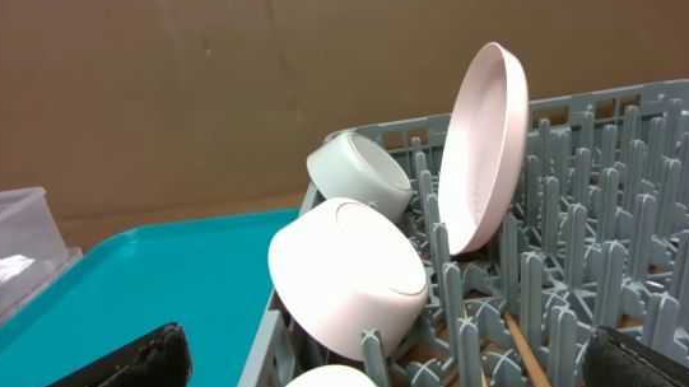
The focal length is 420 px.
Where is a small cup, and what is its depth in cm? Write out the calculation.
Pixel: (355, 172)
Endpoints: (311, 154), (412, 190)
Size in the image = √((412 − 311)² + (190 − 154)²) = 107 px
Real size ≈ 10.5 cm
Depth = focal length × real size / size in the image = 420 × 10.5 / 107 = 41.2 cm
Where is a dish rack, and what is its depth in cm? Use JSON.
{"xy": [645, 234], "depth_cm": 32.1}
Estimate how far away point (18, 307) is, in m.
0.451
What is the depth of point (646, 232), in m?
0.319
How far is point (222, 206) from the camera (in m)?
0.642
